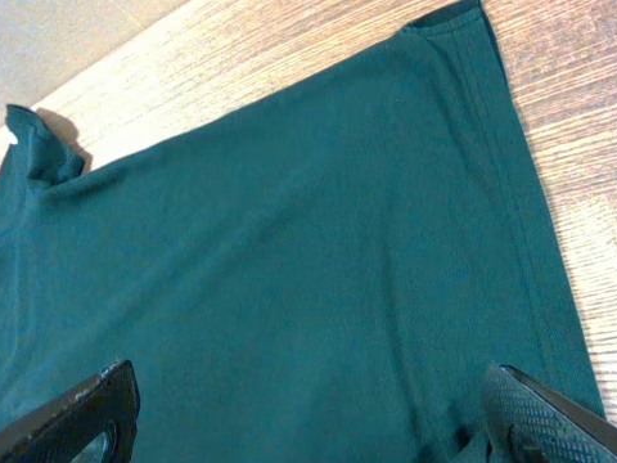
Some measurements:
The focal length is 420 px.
**the surface at (563, 234) further from lens than the surface at (355, 300)
a: Yes b: No**
b

**whether the surface at (70, 315) is farther from the viewer than the surface at (540, 405)
a: No b: Yes**
b

**Measure how far the surface at (70, 315) and the surface at (355, 300) are from each other.
a: 45.6 centimetres b: 80.9 centimetres c: 14.5 centimetres d: 25.7 centimetres**
d

